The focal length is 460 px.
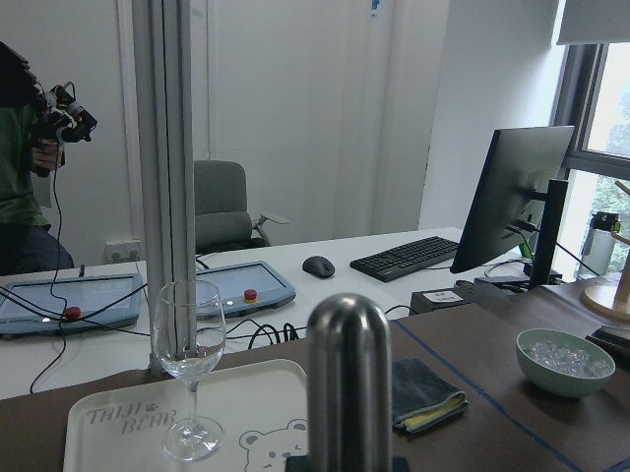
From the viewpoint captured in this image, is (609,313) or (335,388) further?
(609,313)

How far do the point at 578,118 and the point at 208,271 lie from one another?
240.8 cm

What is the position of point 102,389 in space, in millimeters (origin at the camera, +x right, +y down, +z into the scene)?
(-288, 205, 619)

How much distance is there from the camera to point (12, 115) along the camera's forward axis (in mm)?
1286

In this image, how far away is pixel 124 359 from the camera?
2.818ft

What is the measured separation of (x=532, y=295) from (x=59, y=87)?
1215mm

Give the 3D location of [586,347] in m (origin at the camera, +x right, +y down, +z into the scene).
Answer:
(0.420, 0.169, 0.708)

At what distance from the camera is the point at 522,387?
2.251 ft

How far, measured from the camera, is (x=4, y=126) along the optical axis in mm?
1281

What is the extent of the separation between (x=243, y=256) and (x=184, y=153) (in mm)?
809

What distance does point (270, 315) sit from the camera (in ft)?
3.43

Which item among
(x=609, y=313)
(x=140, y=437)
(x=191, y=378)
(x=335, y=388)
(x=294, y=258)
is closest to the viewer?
(x=335, y=388)

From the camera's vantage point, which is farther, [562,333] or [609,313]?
[609,313]

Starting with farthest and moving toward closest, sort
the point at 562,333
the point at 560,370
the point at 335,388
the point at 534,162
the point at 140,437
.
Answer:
1. the point at 534,162
2. the point at 562,333
3. the point at 560,370
4. the point at 140,437
5. the point at 335,388

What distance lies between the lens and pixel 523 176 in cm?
105.6

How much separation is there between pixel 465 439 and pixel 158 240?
0.47m

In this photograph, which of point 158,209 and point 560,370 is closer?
point 158,209

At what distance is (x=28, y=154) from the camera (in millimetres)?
1256

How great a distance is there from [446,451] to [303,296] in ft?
2.06

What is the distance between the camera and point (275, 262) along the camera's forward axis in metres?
1.34

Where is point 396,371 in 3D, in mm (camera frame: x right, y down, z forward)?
(120, 198, 683)

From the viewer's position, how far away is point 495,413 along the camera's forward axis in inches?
24.71

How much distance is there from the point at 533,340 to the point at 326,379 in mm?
727
